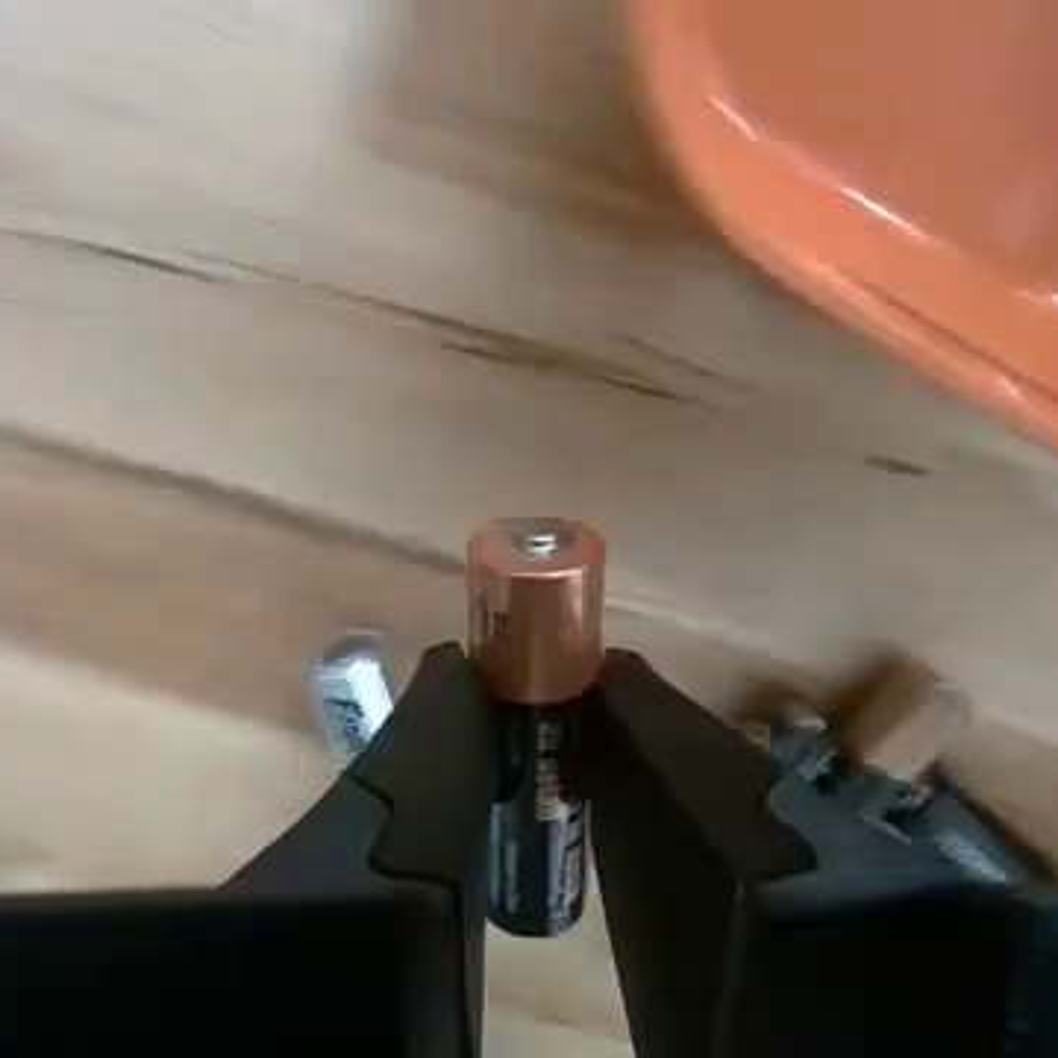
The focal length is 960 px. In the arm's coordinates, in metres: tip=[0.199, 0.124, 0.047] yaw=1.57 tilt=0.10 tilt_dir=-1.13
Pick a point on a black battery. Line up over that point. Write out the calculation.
Black battery: at (542, 836)
Spot straight below the gripper: (553, 691)
Offset right in the picture ≈ 0.000 m
Offset up in the picture ≈ -0.007 m
Picture right, in the arm's axes = (cos(yaw), sin(yaw)) = (cos(1.57), sin(1.57)) = (0.001, 1.000)
Picture up, in the arm's axes = (-sin(yaw), cos(yaw)) = (-1.000, 0.001)
Move = offset right × picture right + offset up × picture up = 0.000 × (0.001, 1.000) + (-0.007) × (-1.000, 0.001) = (0.007, 0.000) m
Target = tip + move = (0.199, 0.124) + (0.007, 0.000) = (0.206, 0.124) m
Length of the move = √(0.007² + 0.000²) = 0.007 m
Lined up to begin with (within 0.02 m)? 0.007 < 0.02, so yes
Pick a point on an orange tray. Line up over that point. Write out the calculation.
Orange tray: at (941, 151)
Spot straight below the gripper: (553, 691)
Offset right in the picture ≈ 0.054 m
Offset up in the picture ≈ 0.057 m
Picture right, in the arm's axes = (cos(yaw), sin(yaw)) = (cos(1.57), sin(1.57)) = (0.001, 1.000)
Picture up, in the arm's axes = (-sin(yaw), cos(yaw)) = (-1.000, 0.001)
Move = offset right × picture right + offset up × picture up = 0.054 × (0.001, 1.000) + 0.057 × (-1.000, 0.001) = (-0.057, 0.054) m
Target = tip + move = (0.199, 0.124) + (-0.057, 0.054) = (0.142, 0.178) m
Length of the move = √((-0.057)² + 0.054²) = 0.079 m
Lined up to begin with (within 0.02 m)? 0.079 ≥ 0.02, so no
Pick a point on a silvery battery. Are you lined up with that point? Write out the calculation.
Silvery battery: at (354, 695)
Spot straight below the gripper: (553, 691)
Offset right in the picture ≈ -0.033 m
Offset up in the picture ≈ -0.034 m
Picture right, in the arm's axes = (cos(yaw), sin(yaw)) = (cos(1.57), sin(1.57)) = (0.001, 1.000)
Picture up, in the arm's axes = (-sin(yaw), cos(yaw)) = (-1.000, 0.001)
Move = offset right × picture right + offset up × picture up = -0.033 × (0.001, 1.000) + (-0.034) × (-1.000, 0.001) = (0.034, -0.033) m
Target = tip + move = (0.199, 0.124) + (0.034, -0.033) = (0.233, 0.091) m
Length of the move = √(0.034² + (-0.033)²) = 0.047 m
Lined up (within 0.02 m)? 0.047 ≥ 0.02, so no
